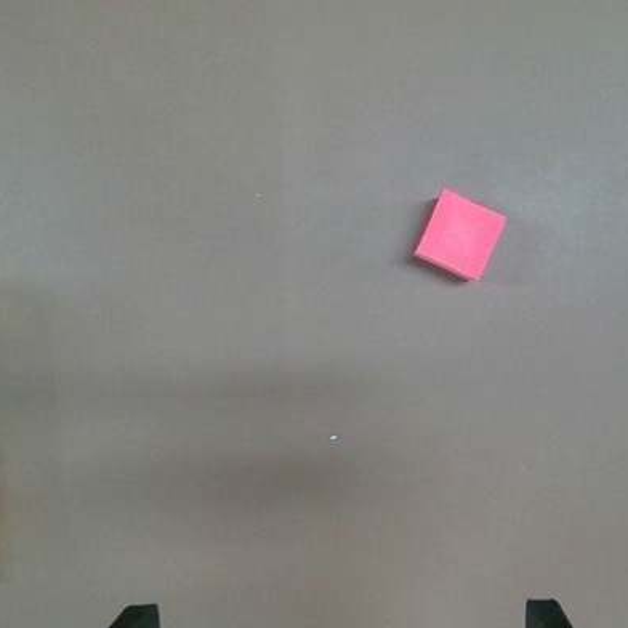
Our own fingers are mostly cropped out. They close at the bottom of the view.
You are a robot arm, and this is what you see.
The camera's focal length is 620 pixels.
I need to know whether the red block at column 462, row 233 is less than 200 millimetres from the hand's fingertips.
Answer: No.
